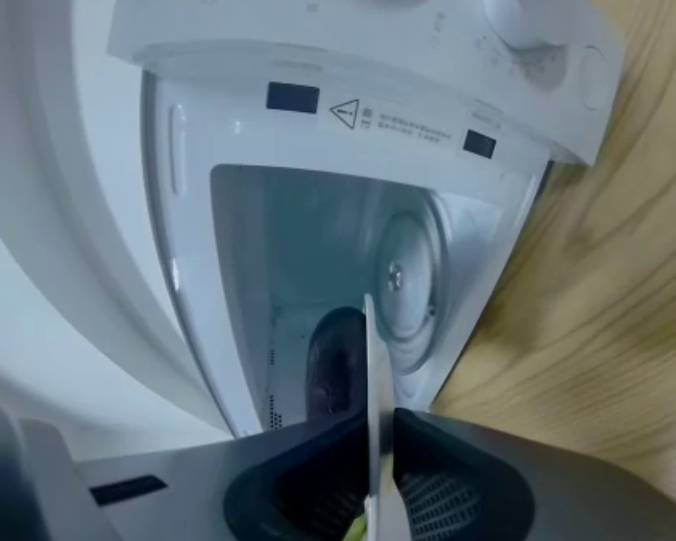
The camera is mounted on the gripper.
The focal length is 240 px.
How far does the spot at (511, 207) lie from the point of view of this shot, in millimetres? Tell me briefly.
In camera coordinates, the spot at (511, 207) has a depth of 144 millimetres.
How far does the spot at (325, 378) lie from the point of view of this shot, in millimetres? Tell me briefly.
In camera coordinates, the spot at (325, 378) has a depth of 127 millimetres.
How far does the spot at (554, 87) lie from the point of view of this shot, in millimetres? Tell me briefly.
In camera coordinates, the spot at (554, 87) has a depth of 74 millimetres.
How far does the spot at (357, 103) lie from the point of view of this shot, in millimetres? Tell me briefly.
In camera coordinates, the spot at (357, 103) has a depth of 104 millimetres.
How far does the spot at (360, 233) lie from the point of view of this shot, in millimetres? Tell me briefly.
In camera coordinates, the spot at (360, 233) has a depth of 426 millimetres.
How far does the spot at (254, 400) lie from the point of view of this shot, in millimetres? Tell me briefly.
In camera coordinates, the spot at (254, 400) has a depth of 206 millimetres.
